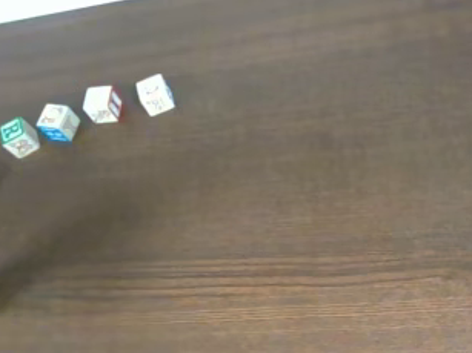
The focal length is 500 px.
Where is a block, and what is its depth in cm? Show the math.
Pixel: (103, 102)
Endpoints: (83, 105), (122, 105)
Span in the image = 122 - 83 = 39 px
Physical span: about 4.2 cm
Distance = focal length * physical span / span in the image = 500 * 4.2 / 39 = 53.8 cm
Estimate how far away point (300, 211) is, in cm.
48.5
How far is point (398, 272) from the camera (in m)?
0.440
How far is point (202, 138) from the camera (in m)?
0.546
